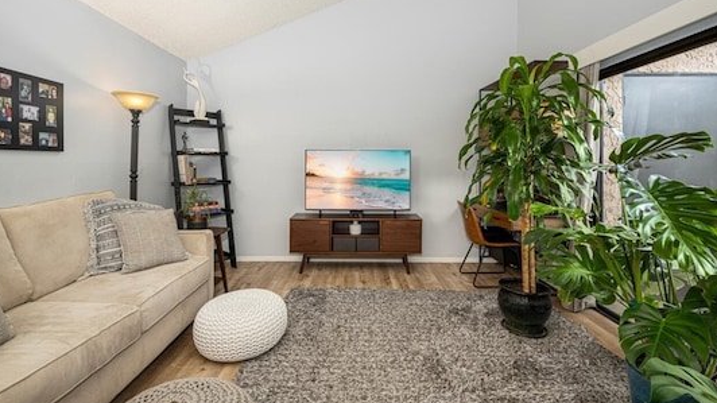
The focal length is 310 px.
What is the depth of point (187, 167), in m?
3.03
